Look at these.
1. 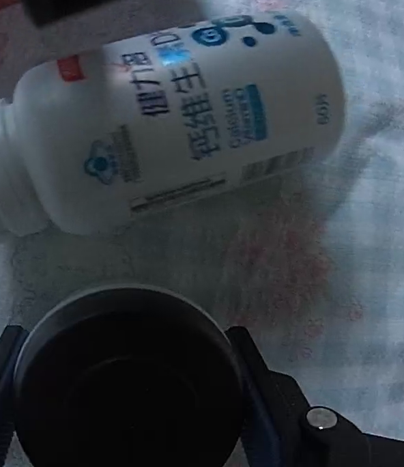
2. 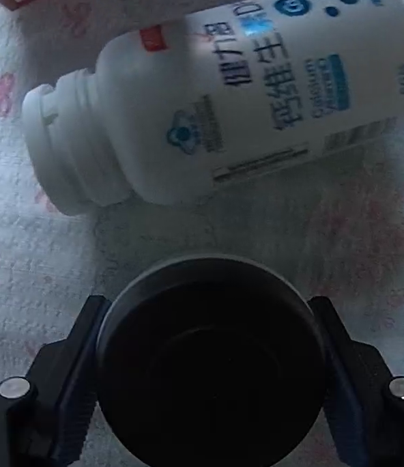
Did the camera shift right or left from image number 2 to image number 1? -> right
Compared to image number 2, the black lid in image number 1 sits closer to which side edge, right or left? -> left
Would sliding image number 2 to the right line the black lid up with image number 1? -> no
